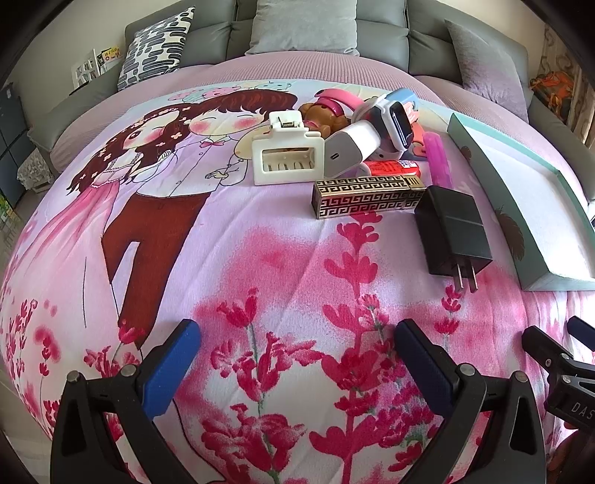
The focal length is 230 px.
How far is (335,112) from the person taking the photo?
0.172 m

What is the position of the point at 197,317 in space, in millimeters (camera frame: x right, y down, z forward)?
(-51, 32, 108)

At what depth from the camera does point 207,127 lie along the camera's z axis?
21.7 cm

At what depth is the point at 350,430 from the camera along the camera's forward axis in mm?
77

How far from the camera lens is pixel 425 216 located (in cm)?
13.0

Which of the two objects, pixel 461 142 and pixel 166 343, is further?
pixel 461 142

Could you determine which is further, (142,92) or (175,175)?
(142,92)

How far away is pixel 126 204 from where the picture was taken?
154 millimetres

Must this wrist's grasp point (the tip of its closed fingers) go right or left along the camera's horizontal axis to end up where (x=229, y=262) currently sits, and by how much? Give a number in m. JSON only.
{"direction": "left", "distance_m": 0.038}

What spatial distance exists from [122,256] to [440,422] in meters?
0.217

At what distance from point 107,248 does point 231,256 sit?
0.346 feet

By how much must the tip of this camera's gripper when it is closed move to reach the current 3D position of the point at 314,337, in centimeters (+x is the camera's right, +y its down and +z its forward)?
(0.9, 0.4, -2.7)

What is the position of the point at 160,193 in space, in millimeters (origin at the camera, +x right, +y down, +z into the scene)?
(-113, -52, 160)

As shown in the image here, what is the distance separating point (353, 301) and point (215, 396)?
0.082 m

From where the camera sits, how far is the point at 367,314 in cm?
11.0

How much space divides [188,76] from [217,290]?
72.9cm

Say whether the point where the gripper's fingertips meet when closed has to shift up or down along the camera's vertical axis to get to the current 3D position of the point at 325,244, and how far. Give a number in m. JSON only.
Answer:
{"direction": "up", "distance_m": 0.042}

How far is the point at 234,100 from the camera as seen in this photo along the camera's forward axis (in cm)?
25.4

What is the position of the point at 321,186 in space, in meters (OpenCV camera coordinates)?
(0.015, -0.041, 0.131)

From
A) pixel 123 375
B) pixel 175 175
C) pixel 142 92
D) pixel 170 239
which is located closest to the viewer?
pixel 123 375

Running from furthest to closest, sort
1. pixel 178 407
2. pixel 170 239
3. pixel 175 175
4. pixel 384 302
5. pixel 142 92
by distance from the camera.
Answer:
1. pixel 142 92
2. pixel 175 175
3. pixel 170 239
4. pixel 384 302
5. pixel 178 407

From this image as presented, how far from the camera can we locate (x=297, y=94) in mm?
262

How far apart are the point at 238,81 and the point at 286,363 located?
46.8 centimetres

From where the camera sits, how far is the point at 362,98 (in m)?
0.263

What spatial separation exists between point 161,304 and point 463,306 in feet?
0.580

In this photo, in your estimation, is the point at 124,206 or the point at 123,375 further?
the point at 124,206

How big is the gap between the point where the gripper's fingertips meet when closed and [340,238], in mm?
53
